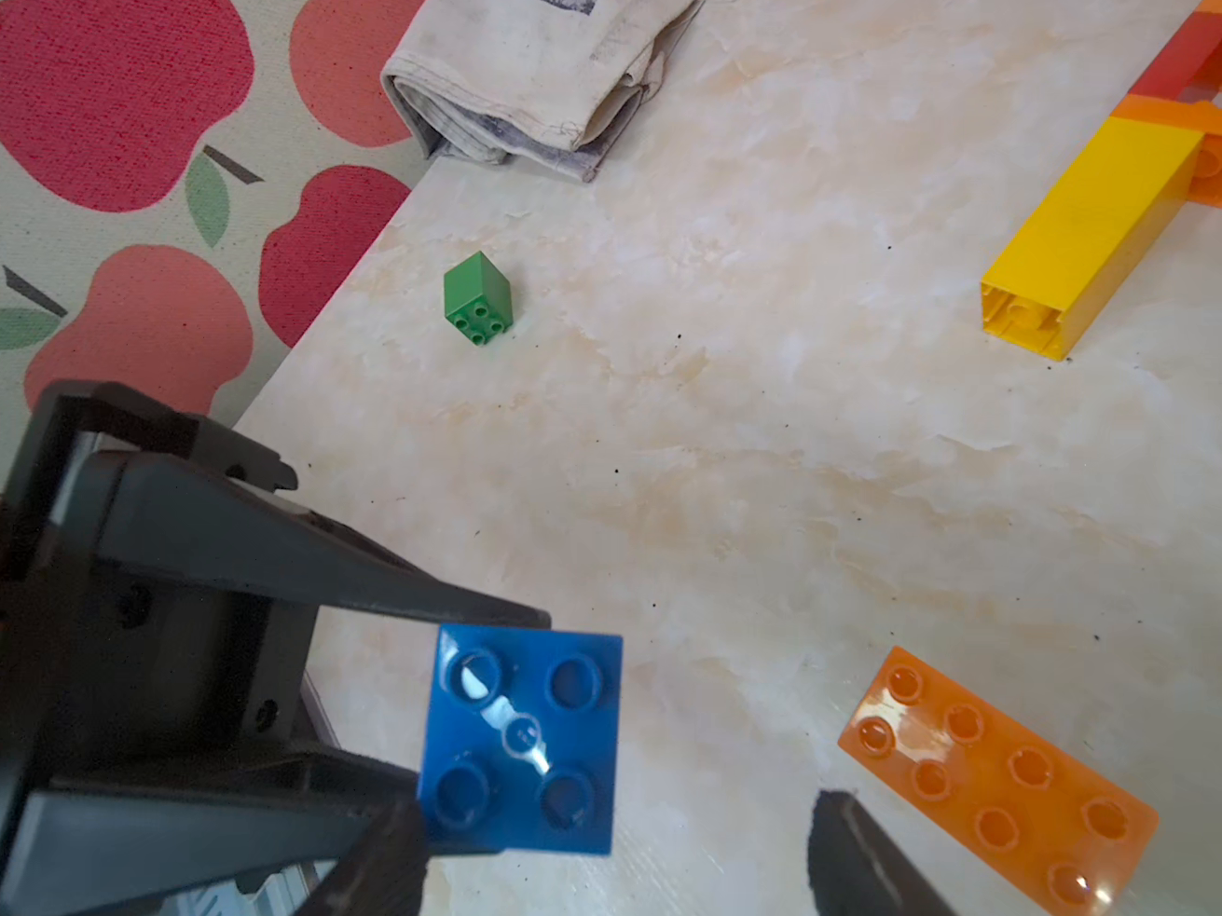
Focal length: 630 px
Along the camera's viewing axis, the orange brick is 0.16m out.
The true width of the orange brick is 0.03m.
